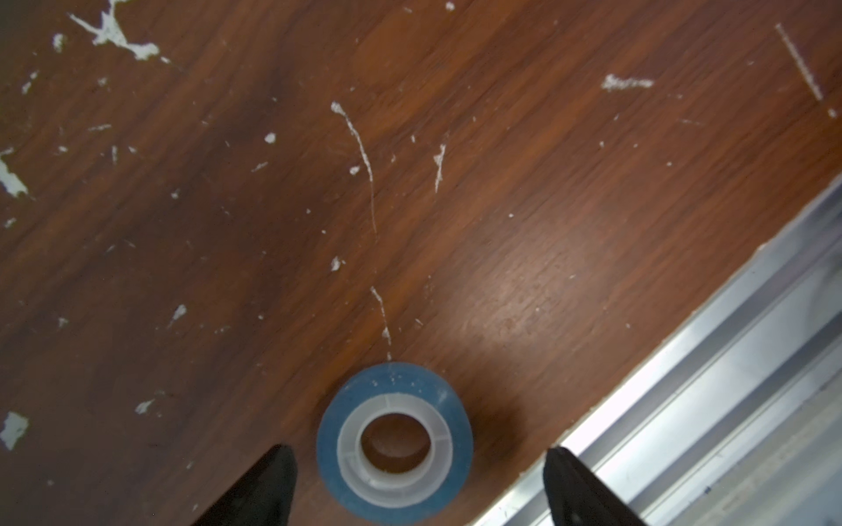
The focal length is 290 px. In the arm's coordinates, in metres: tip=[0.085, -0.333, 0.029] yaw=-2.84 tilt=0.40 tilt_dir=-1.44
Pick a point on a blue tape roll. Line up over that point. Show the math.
Blue tape roll: at (394, 441)
Where the gripper would land: (419, 427)
Gap right in the picture ≈ -0.009 m
Gap up in the picture ≈ -0.005 m
Picture right, in the arm's axes = (cos(yaw), sin(yaw)) = (cos(-2.84), sin(-2.84)) = (-0.955, -0.297)
Picture up, in the arm's axes = (-sin(yaw), cos(yaw)) = (0.297, -0.955)
Move = gap right × picture right + gap up × picture up = -0.009 × (-0.955, -0.297) + (-0.005) × (0.297, -0.955) = (0.007, 0.007) m
Goal = tip + move = (0.085, -0.333) + (0.007, 0.007) = (0.092, -0.326) m
Distance to move = √(0.007² + 0.007²) = 0.010 m
Lined up already (within 0.02 m)? 0.010 < 0.02, so yes
